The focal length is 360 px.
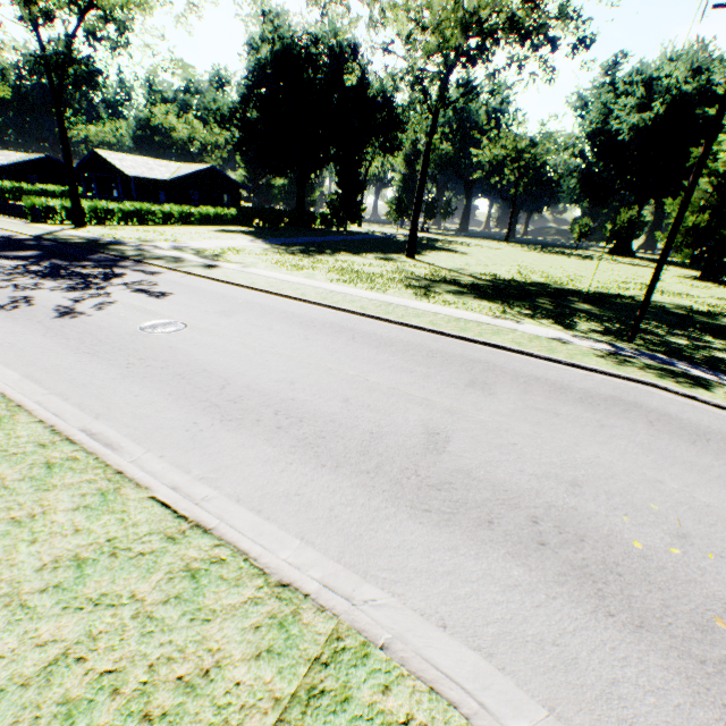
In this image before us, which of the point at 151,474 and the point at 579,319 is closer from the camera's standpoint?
the point at 151,474

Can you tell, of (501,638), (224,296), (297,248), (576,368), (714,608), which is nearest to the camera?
(501,638)

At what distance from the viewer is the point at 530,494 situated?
4977mm

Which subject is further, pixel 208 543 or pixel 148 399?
pixel 148 399

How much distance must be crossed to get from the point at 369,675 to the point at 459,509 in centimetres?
223

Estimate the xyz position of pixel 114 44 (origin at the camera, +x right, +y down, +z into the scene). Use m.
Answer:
(-17.54, -22.42, 25.58)

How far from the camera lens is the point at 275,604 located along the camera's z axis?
322 centimetres

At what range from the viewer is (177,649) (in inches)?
112

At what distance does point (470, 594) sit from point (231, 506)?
9.16 feet

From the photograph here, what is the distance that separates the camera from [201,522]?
3957mm

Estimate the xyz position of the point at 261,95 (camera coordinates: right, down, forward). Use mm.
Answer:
(-11004, -28955, 39344)

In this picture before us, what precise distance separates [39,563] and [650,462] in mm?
8101

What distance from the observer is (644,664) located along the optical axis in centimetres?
311

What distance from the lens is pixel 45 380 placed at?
263 inches

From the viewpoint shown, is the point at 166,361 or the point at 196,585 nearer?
the point at 196,585

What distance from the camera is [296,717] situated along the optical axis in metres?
2.53

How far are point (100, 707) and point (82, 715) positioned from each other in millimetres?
101

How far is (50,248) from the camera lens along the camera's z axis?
19.2 m

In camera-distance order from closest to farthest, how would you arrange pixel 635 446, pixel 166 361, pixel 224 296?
pixel 635 446 < pixel 166 361 < pixel 224 296

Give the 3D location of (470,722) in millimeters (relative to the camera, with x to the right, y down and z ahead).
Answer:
(764, 2560, 2588)

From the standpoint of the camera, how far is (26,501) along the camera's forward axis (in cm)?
400

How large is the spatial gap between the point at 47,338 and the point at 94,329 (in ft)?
3.20

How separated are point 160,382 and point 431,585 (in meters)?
5.94
